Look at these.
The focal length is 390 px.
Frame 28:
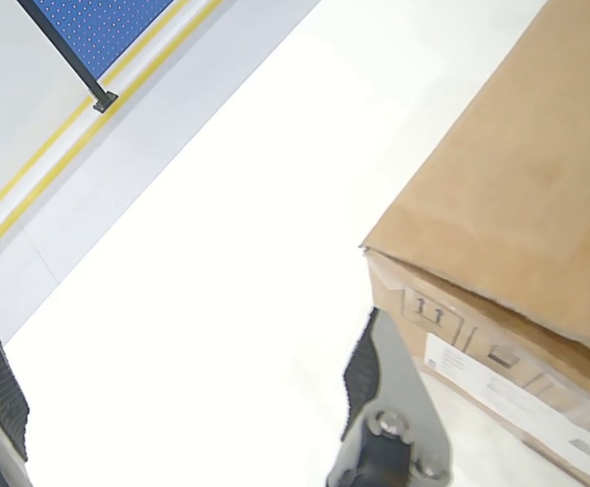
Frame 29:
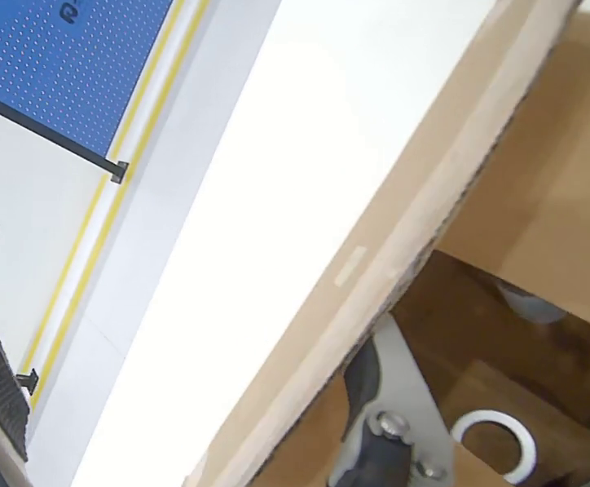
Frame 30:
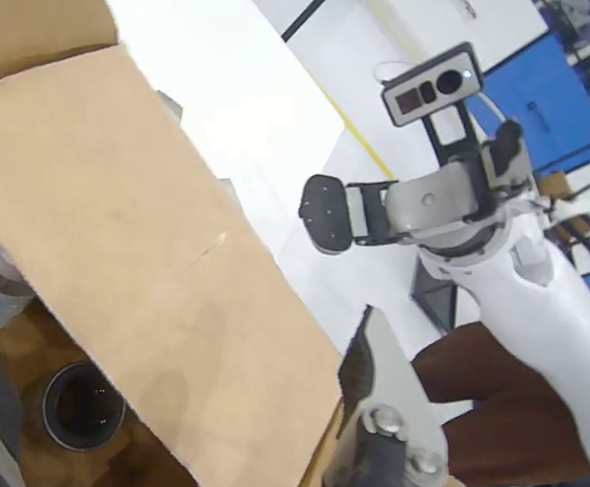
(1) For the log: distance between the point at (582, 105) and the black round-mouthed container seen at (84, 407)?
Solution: roughly 458.0 cm
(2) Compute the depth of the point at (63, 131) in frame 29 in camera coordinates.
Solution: Somewhere near 199.8 cm.
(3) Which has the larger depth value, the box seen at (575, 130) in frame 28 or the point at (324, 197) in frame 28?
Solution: It's the point at (324, 197) in frame 28.
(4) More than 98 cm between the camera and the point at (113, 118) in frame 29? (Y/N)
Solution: Y
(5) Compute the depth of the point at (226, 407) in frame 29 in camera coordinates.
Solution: It's about 41.0 cm away.
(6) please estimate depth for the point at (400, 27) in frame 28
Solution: I'd say 55.3 cm.
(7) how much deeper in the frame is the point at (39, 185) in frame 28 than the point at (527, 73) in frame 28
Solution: Roughly 171.8 cm farther from the camera.
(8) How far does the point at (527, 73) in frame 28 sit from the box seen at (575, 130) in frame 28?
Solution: About 5.0 cm apart.
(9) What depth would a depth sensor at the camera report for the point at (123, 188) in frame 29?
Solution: About 220.1 cm.
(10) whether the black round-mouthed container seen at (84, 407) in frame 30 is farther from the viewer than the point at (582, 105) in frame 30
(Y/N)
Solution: N
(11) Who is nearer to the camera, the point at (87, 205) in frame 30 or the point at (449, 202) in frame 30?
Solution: The point at (87, 205) in frame 30 is the nearer one.
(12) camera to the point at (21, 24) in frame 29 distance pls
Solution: Approximately 171.6 cm.
